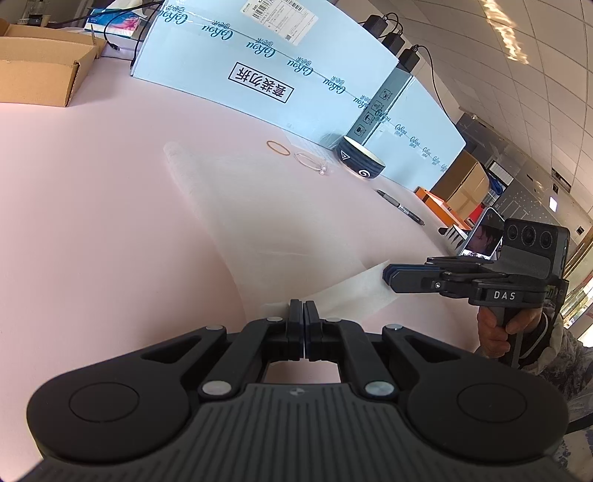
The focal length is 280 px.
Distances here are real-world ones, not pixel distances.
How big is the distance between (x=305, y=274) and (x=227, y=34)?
0.429m

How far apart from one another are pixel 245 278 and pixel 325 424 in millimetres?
138

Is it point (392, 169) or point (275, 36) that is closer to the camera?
point (275, 36)

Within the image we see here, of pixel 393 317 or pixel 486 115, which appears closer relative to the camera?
pixel 393 317

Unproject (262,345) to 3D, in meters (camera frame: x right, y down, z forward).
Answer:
(-0.012, 0.036, 0.092)

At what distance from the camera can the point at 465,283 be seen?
0.626 feet

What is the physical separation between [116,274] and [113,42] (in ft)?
1.917

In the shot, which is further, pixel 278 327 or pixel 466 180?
pixel 466 180

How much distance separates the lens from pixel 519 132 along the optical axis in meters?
3.543

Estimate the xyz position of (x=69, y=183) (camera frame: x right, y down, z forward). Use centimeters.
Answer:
(-15.6, -4.0, 14.0)

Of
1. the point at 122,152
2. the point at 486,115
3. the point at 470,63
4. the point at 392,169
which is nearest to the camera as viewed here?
the point at 122,152

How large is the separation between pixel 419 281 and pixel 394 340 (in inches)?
5.79

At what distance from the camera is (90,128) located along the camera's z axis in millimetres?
194

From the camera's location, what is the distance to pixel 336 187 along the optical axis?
425 mm

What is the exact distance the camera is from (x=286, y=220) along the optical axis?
0.265 m

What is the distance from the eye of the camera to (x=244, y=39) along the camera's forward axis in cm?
38.6

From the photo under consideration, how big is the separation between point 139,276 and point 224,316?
5.3 centimetres

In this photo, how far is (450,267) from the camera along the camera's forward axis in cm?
24.0

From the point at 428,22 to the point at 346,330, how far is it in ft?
14.681

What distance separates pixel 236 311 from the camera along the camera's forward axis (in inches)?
6.13

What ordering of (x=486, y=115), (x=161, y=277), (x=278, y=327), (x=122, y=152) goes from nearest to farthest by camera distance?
1. (x=278, y=327)
2. (x=161, y=277)
3. (x=122, y=152)
4. (x=486, y=115)

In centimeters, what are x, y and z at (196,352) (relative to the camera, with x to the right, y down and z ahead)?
(-3.0, 3.3, 7.6)

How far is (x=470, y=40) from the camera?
2.351m
